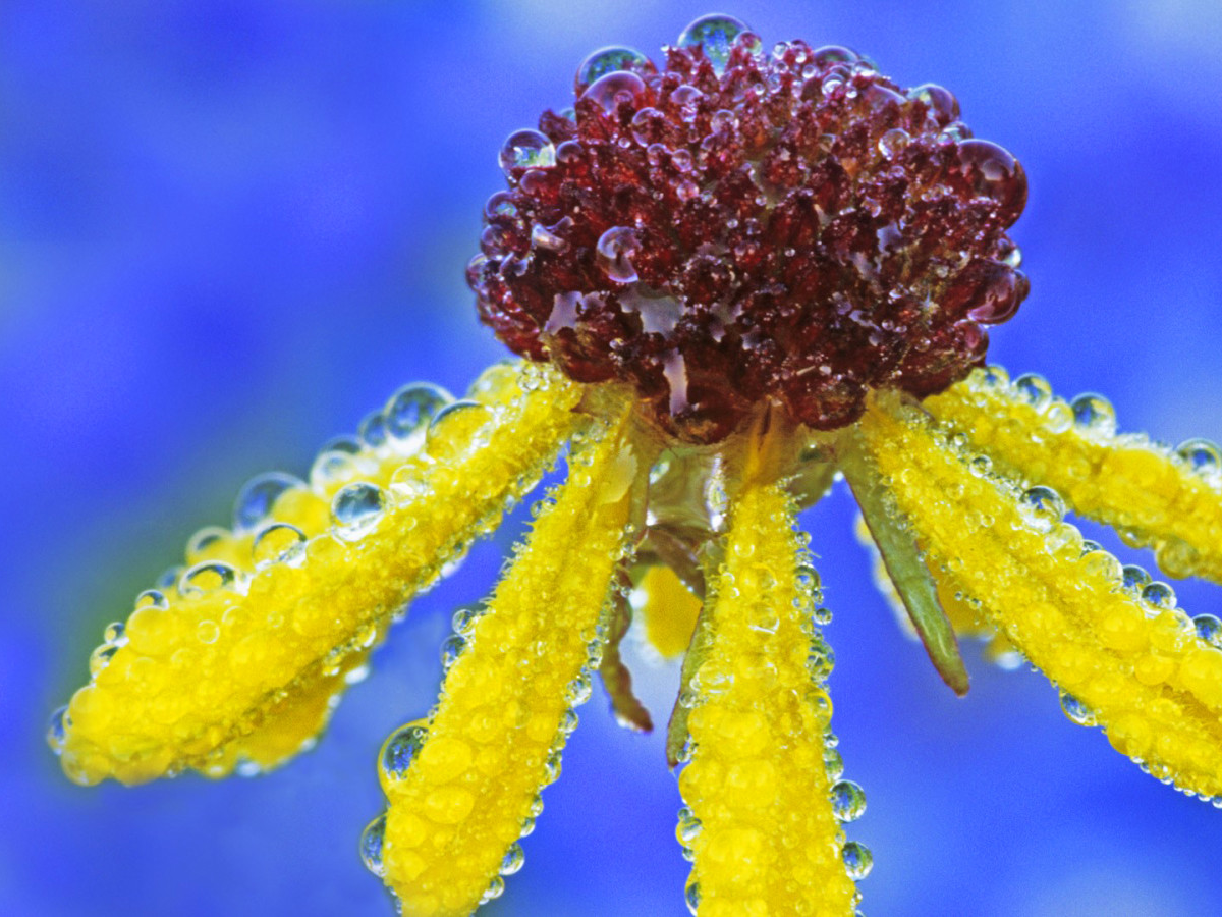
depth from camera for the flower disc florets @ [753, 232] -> ~5.2 cm
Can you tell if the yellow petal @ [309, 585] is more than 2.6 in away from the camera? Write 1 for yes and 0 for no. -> 0
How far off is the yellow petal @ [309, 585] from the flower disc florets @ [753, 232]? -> ~1.4 cm
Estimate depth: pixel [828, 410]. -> ~5.4 cm
